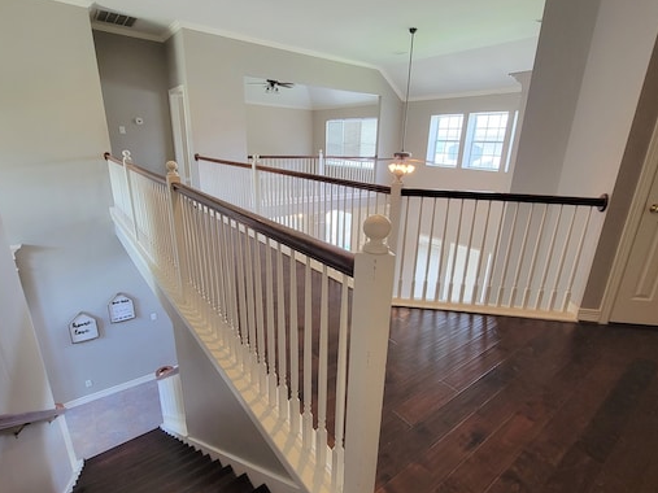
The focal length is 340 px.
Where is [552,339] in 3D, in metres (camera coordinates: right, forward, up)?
(1.51, 2.23, -0.63)

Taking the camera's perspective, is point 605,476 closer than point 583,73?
Yes

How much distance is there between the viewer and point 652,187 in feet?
7.08

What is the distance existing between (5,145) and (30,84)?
828 millimetres

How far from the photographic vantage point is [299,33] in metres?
5.30

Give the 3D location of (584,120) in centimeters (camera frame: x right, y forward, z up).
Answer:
(197, 258, 97)

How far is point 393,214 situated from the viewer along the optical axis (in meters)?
2.46

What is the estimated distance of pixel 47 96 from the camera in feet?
14.7

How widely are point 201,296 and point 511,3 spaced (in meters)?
4.80

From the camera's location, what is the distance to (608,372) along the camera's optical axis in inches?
74.6

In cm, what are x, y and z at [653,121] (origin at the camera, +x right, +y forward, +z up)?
(202, 208, 78)

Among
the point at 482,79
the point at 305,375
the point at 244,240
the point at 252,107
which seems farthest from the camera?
the point at 252,107

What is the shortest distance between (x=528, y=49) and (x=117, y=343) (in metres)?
8.32

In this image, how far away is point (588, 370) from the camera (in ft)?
6.29

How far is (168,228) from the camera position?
2.64m

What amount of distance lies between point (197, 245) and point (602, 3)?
10.9ft

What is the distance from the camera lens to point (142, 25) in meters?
5.38

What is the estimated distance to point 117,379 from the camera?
5.88 metres

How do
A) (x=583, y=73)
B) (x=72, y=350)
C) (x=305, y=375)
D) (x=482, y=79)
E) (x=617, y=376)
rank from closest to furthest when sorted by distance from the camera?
(x=305, y=375) → (x=617, y=376) → (x=583, y=73) → (x=72, y=350) → (x=482, y=79)

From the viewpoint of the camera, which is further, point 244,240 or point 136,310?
point 136,310

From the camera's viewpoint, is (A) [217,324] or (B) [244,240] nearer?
(B) [244,240]

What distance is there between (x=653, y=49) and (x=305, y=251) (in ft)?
8.21

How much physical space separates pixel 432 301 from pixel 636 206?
1.48 metres
